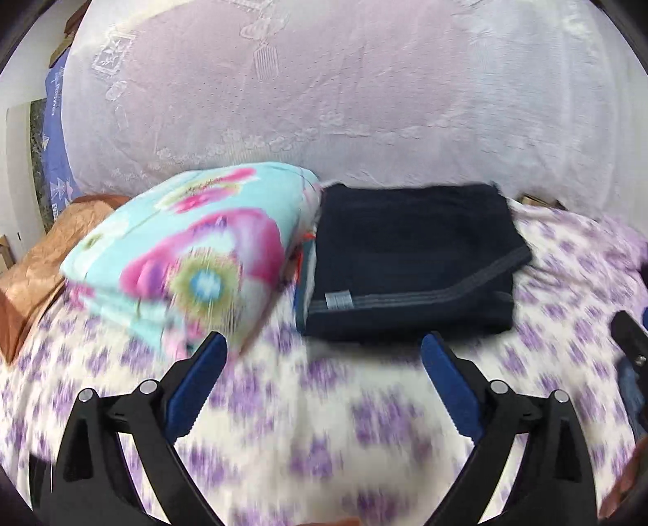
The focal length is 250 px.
How far does the camera sit from the turquoise flowered blanket at pixel (194, 251), in cm? approx. 26.6 centimetres
How much distance separates the camera from point (253, 436), in cm? approx. 19.8 centimetres
Tell which is farther away: point (249, 374) or point (256, 319). point (256, 319)
how far away is point (383, 357) from the camera in this shot
Answer in cm. approx. 28.4 centimetres
